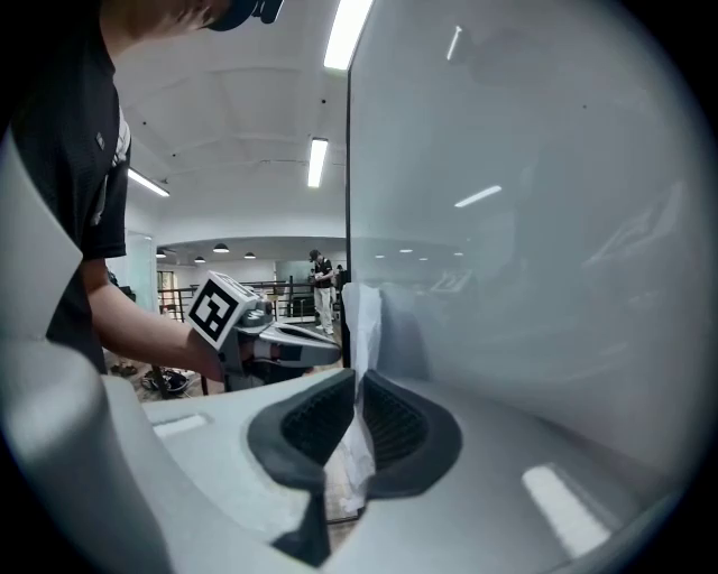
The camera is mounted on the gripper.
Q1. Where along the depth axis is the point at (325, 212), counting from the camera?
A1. 3.95 m

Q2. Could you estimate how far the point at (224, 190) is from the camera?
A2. 3.11 m

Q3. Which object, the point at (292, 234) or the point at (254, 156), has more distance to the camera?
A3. the point at (292, 234)

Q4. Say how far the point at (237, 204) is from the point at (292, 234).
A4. 1.59 m

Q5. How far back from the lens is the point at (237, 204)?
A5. 3.31 m

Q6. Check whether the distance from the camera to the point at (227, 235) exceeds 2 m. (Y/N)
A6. Y

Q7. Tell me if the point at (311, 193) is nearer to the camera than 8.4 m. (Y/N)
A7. Y

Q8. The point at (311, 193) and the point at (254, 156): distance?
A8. 1.54 m

